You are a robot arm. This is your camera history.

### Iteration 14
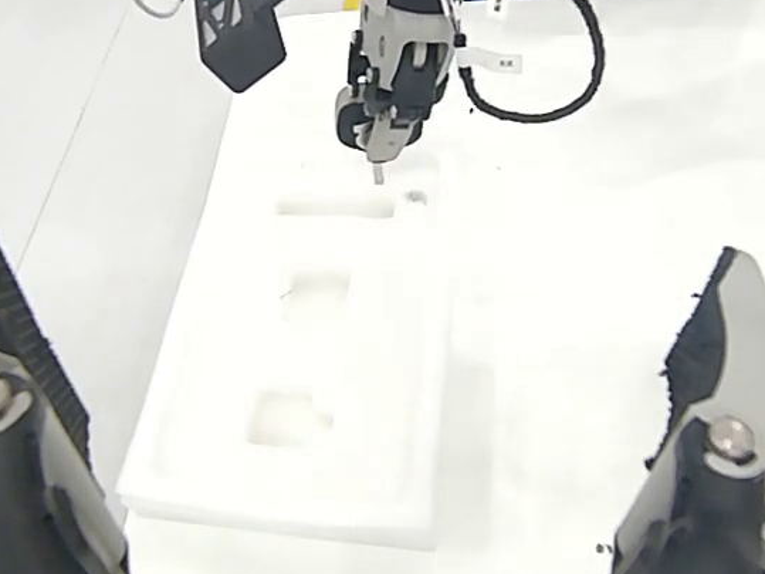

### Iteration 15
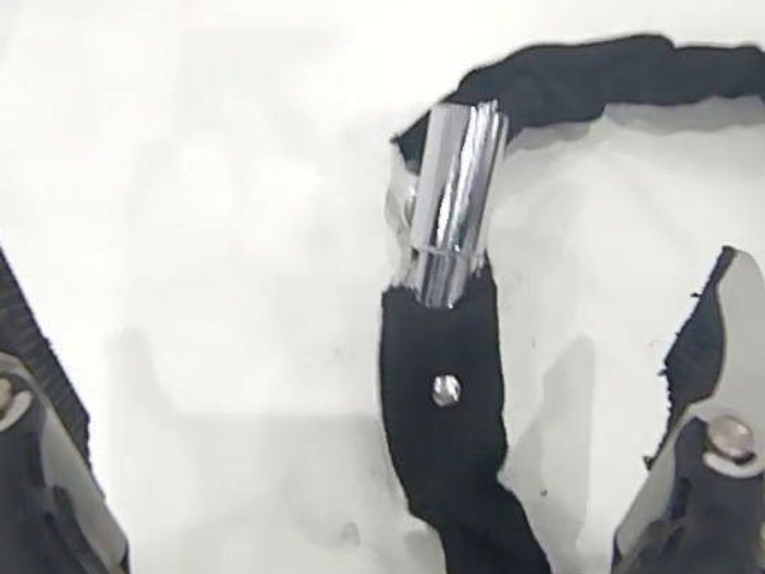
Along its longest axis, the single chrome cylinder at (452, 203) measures 0.05 m.
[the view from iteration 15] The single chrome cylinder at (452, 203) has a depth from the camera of 0.15 m.
